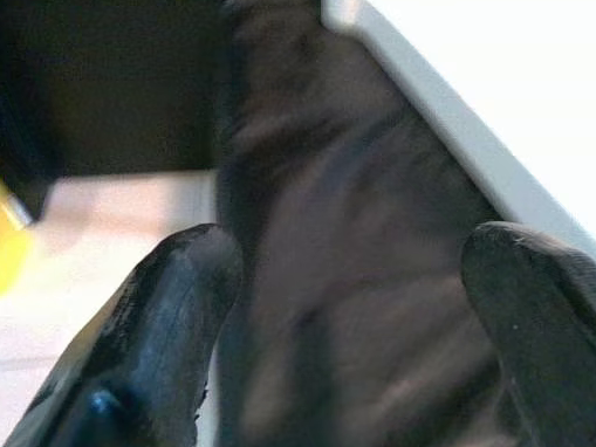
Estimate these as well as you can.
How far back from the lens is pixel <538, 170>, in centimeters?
20.5 centimeters
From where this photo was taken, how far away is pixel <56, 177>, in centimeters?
91.8 centimeters
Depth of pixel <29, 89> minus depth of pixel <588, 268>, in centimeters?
75.1 centimeters
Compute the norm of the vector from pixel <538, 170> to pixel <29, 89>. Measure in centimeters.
86.8 centimeters
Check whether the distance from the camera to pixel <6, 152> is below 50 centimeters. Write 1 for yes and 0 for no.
0
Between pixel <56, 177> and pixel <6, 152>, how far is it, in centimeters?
9.4 centimeters
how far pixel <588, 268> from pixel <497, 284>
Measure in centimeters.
2.0 centimeters
